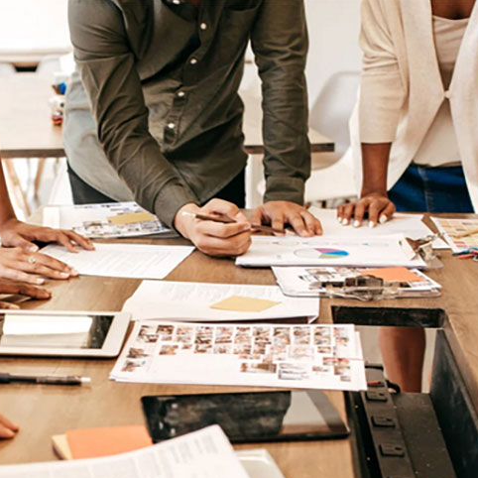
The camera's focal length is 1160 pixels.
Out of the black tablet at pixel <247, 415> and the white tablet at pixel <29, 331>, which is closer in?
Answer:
the black tablet
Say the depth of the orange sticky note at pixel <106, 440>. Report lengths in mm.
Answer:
1030 mm
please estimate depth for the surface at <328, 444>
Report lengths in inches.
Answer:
41.0 in
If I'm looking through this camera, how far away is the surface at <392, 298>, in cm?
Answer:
146.7 cm
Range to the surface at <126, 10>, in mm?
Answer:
1841 mm
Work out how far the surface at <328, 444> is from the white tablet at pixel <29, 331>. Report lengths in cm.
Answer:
42.9 cm
